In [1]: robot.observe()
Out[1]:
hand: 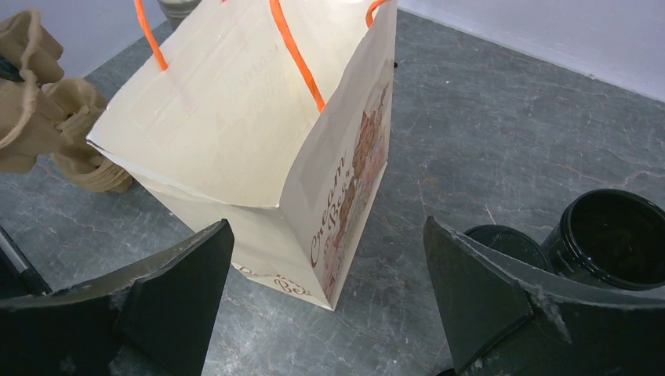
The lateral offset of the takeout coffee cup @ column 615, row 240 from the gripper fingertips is 28.8 cm right.
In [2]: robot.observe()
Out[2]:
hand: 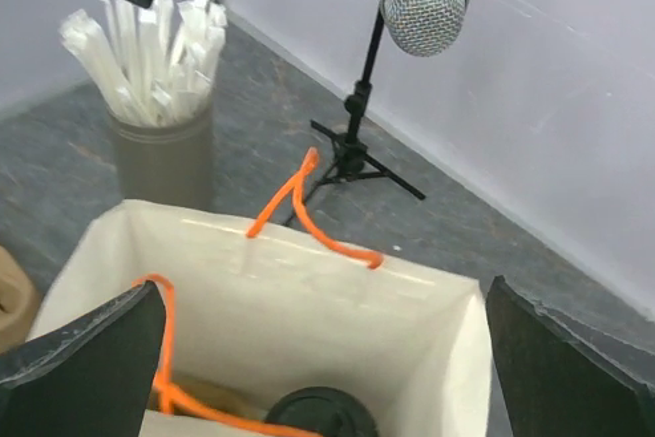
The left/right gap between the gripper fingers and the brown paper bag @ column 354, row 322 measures 1.7 cm right.
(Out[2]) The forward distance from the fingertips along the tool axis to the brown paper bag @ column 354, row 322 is 11.3 cm.
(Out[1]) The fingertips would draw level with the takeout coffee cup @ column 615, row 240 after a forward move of 9.2 cm.
